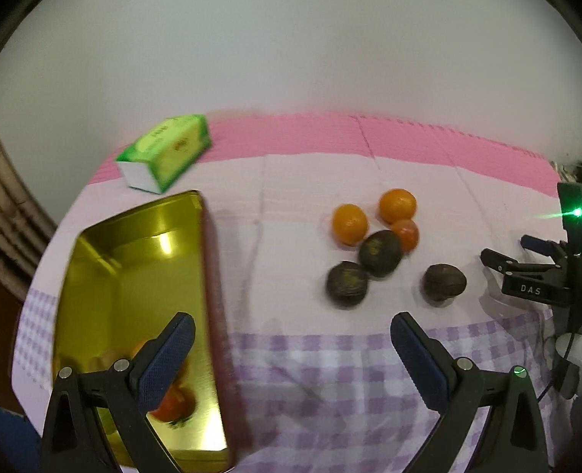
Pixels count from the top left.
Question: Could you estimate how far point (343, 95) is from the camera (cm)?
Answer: That's 37.1 cm.

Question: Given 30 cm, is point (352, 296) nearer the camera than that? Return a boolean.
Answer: True

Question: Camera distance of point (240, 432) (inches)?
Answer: 4.8 in from the camera.

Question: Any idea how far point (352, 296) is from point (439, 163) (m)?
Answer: About 0.280 m.

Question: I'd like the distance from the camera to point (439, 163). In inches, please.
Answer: I'd say 12.0 in.

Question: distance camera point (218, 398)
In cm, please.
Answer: Close to 10.8 cm.

